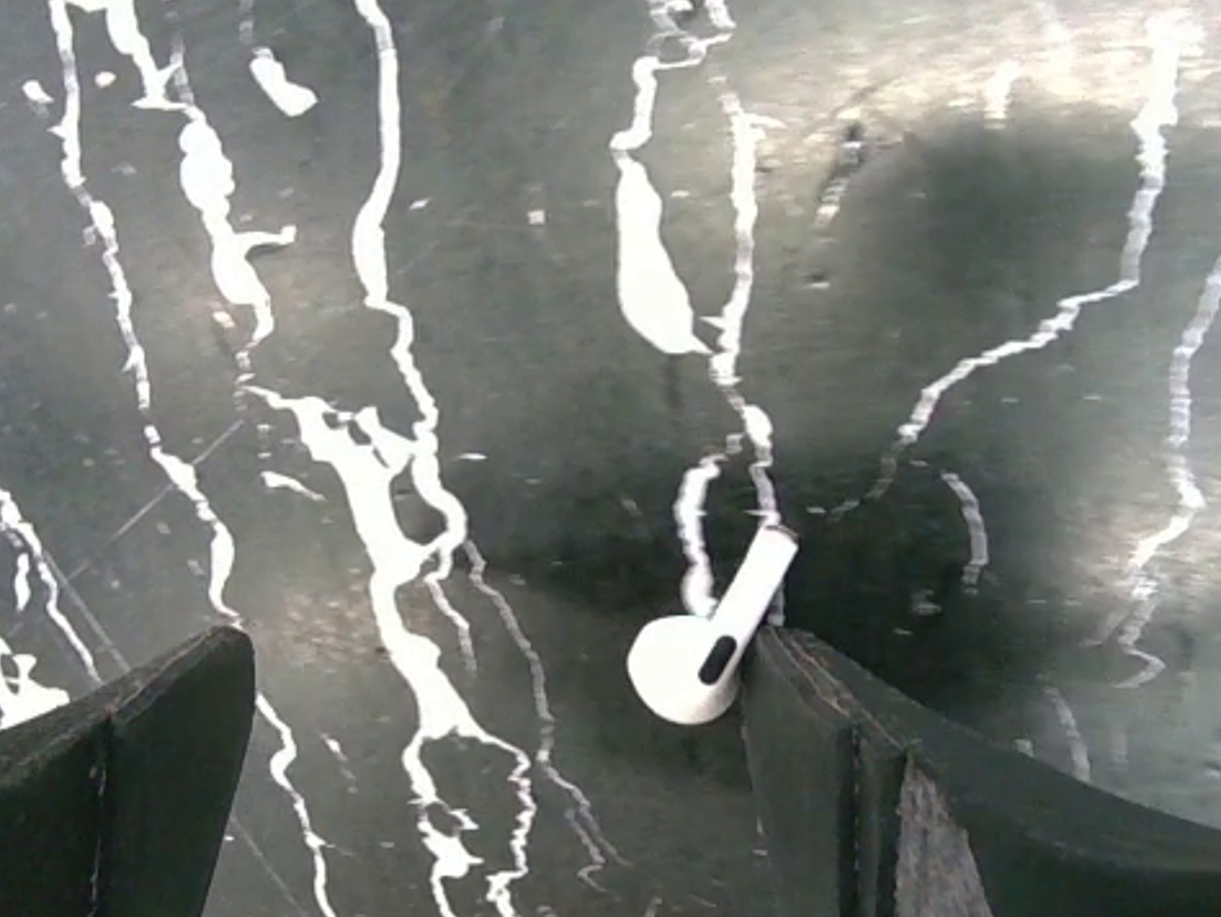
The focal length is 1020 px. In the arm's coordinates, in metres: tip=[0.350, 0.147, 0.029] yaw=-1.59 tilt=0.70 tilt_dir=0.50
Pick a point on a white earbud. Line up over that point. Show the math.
White earbud: at (686, 658)
Where the gripper would land: (539, 609)
Error right in the picture ≈ 0.025 m
Error up in the picture ≈ -0.003 m
Picture right, in the arm's axes = (cos(yaw), sin(yaw)) = (cos(-1.59), sin(-1.59)) = (-0.019, -1.000)
Picture up, in the arm's axes = (-sin(yaw), cos(yaw)) = (1.000, -0.019)
Move = error right · picture right + error up · picture up = 0.025 · (-0.019, -1.000) + (-0.003) · (1.000, -0.019) = (-0.003, -0.025) m
Target = tip + move = (0.350, 0.147) + (-0.003, -0.025) = (0.347, 0.122) m
Distance to move = √((-0.003)² + (-0.025)²) = 0.025 m
Lined up before moving (within 0.02 m)? 0.025 ≥ 0.02, so no
